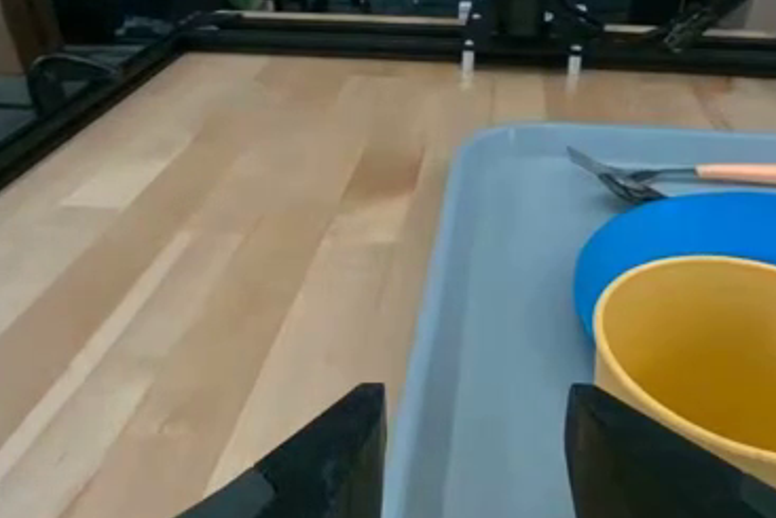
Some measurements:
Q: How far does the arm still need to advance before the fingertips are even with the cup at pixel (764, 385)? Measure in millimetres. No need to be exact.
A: 91 millimeters.
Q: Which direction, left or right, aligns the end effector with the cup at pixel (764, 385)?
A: Right.
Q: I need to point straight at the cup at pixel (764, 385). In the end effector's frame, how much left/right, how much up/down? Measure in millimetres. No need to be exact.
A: Right 98 millimeters; down 42 millimeters.
